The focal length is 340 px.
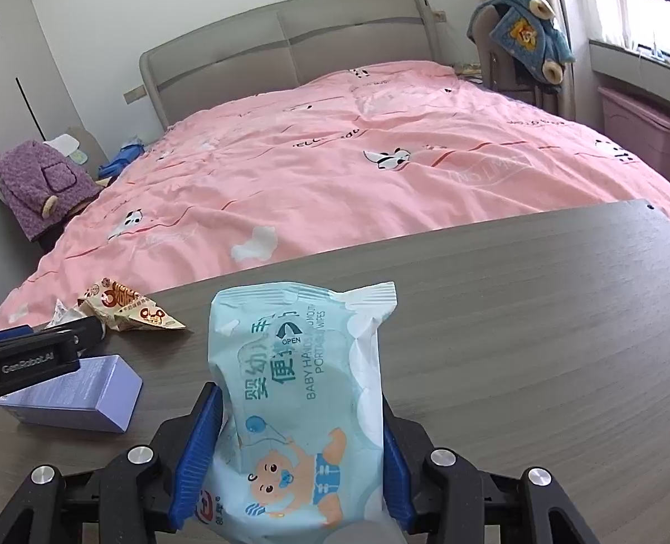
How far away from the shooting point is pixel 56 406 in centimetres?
15.5

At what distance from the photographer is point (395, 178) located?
49.4cm

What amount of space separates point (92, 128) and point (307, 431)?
9.283 feet

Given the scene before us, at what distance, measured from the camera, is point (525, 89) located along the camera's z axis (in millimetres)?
1389

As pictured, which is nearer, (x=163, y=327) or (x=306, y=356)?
(x=306, y=356)

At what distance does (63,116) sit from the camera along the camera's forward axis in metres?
1.67

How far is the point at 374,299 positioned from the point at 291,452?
6.3 cm

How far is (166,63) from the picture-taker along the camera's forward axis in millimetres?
1689

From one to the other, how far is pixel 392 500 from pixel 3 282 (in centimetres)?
185.5

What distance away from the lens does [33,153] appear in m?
1.04

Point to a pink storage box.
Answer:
[642, 132]

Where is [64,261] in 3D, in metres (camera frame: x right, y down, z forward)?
(-0.581, -0.039, 0.574)

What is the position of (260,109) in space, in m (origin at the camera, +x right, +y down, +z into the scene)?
(-0.318, -0.751, 1.418)

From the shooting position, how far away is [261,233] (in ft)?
1.42

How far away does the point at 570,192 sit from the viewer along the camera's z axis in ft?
1.25

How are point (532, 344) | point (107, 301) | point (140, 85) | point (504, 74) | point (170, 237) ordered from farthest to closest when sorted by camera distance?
1. point (140, 85)
2. point (504, 74)
3. point (170, 237)
4. point (107, 301)
5. point (532, 344)

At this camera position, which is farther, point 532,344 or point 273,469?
point 532,344

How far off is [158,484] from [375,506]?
0.183 feet
